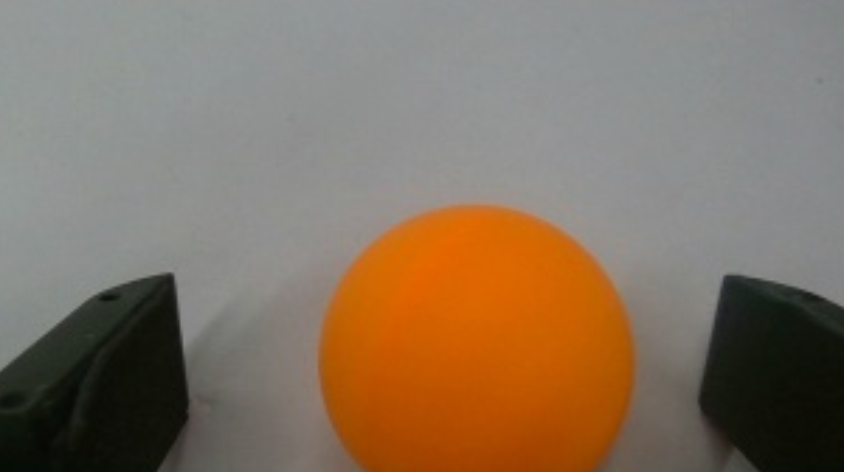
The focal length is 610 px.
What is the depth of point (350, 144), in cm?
12.3
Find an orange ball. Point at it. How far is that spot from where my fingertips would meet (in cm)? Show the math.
Where the fingertips would meet: pixel (434, 309), depth ~ 11.2 cm
Orange ball: pixel (476, 358), depth ~ 6.9 cm
Ahead = object depth - fingertip depth = 6.9 - 11.2 = -4.3 cm
Right of the fingertips ~ 0.1 cm
Down from the fingertips ~ 0.5 cm
Total distance = sqrt(ahead**2 + right**2 + down**2) = sqrt((-4.3)**2 + 0.1**2 + 0.5**2) = 4.3 cm
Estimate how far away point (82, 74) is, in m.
0.13
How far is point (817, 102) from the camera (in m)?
0.13
